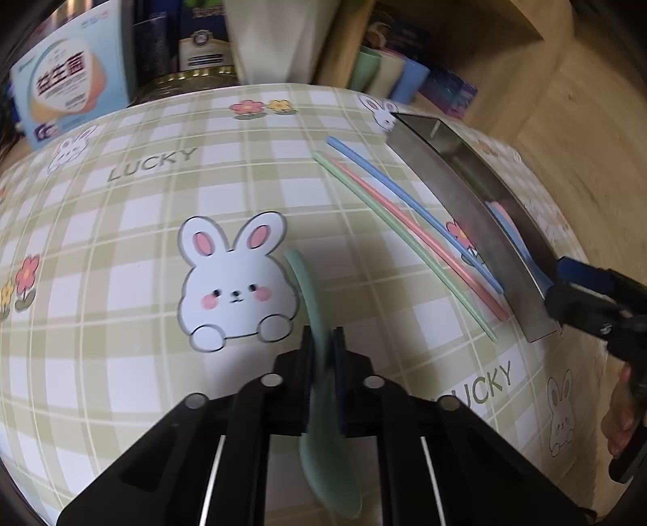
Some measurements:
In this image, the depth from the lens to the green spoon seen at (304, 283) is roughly 14 cm.
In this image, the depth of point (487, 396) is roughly 13 cm.
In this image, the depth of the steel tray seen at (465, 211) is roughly 20 cm.
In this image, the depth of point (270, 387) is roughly 7 cm.
